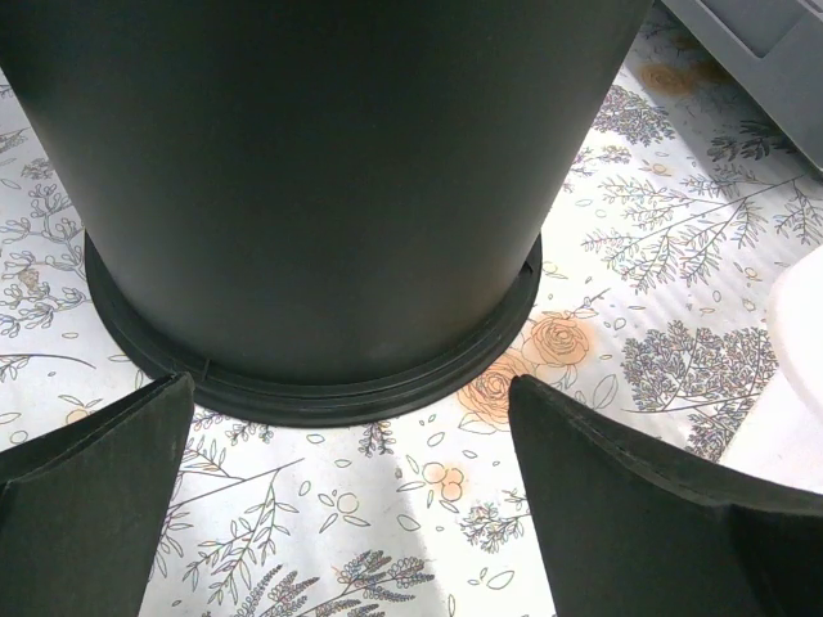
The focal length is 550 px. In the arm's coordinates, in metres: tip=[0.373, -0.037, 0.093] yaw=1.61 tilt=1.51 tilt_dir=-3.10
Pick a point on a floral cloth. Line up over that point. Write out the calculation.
Floral cloth: pixel (359, 521)
Where the gripper would land: (344, 488)
Gap right in the picture ≈ 0.006 m
Gap up in the picture ≈ -0.012 m
Picture right, in the arm's axes = (cos(yaw), sin(yaw)) = (cos(1.61), sin(1.61)) = (-0.039, 0.999)
Picture up, in the arm's axes = (-sin(yaw), cos(yaw)) = (-0.999, -0.039)
Move = gap right × picture right + gap up × picture up = 0.006 × (-0.039, 0.999) + (-0.012) × (-0.999, -0.039) = (0.012, 0.006) m
Target = tip + move = (0.373, -0.037) + (0.012, 0.006) = (0.385, -0.031) m
Length of the move = √(0.012² + 0.006²) = 0.013 m
Lined up to begin with (within 0.02 m)? 0.013 < 0.02, so yes
